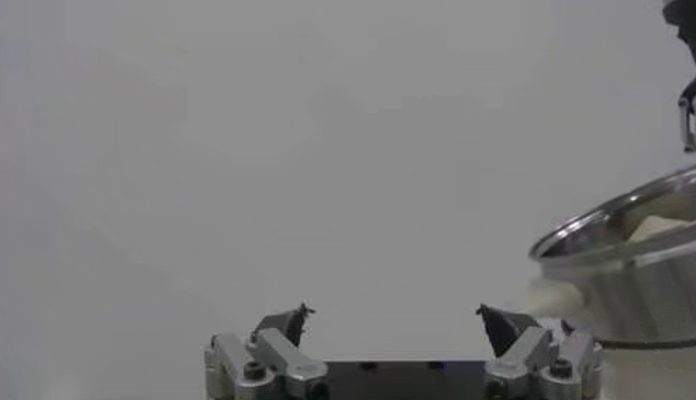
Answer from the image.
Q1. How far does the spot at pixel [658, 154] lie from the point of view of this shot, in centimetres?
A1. 67.3 cm

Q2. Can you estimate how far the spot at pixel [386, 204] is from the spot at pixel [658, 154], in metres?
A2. 0.417 m

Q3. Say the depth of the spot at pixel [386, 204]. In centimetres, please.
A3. 71.2 cm

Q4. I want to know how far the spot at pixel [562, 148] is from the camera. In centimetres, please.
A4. 68.6 cm

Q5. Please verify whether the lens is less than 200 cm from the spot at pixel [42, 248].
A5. yes

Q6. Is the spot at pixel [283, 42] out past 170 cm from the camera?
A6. no

